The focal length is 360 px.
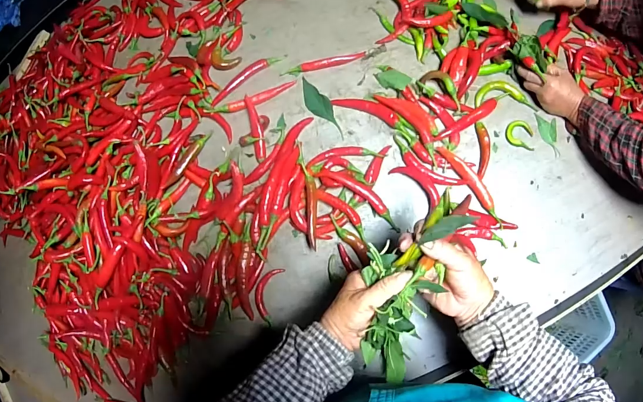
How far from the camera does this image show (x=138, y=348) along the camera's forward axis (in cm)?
57.9

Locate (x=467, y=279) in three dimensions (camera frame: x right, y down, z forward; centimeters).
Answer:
(15.6, 8.4, 36.1)

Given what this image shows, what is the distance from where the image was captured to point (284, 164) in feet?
1.93

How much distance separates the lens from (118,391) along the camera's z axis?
1.899ft

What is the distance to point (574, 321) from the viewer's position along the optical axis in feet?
3.48

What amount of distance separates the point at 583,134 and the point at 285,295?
58.8 centimetres

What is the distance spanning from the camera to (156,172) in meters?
0.58

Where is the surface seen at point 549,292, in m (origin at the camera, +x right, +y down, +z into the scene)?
(0.385, 0.154, 0.514)

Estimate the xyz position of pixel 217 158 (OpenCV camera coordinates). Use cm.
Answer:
(-18.4, -7.5, 62.5)

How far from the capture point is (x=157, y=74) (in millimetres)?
669

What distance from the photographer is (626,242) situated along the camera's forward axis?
494mm

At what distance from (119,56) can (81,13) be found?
25.2cm

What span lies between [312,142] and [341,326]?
0.34 meters

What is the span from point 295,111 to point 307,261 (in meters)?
0.26

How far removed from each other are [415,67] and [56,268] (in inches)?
30.80

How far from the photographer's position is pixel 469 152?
1.862 ft

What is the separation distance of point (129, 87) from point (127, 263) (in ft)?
1.26

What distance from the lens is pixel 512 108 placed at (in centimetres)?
56.5
